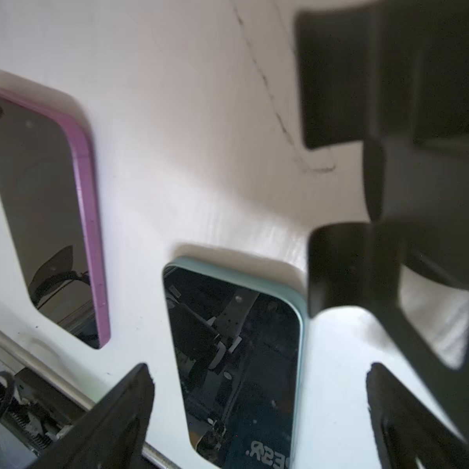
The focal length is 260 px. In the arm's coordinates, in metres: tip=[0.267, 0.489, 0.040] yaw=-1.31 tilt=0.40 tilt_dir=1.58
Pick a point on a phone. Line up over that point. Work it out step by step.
Phone: at (38, 147)
Going straight down, the gripper lands at: (275, 336)
Offset right in the picture ≈ -0.119 m
Offset up in the picture ≈ 0.069 m
Picture right, in the arm's axes = (cos(yaw), sin(yaw)) = (cos(-1.31), sin(-1.31)) = (0.258, -0.966)
Picture up, in the arm's axes = (-sin(yaw), cos(yaw)) = (0.966, 0.258)
Move = offset right × picture right + offset up × picture up = -0.119 × (0.258, -0.966) + 0.069 × (0.966, 0.258) = (0.036, 0.133) m
New position = tip + move = (0.267, 0.489) + (0.036, 0.133) = (0.303, 0.622) m
Distance to move = √(0.036² + 0.133²) = 0.138 m
Lined up before moving (within 0.02 m)? 0.138 ≥ 0.02, so no
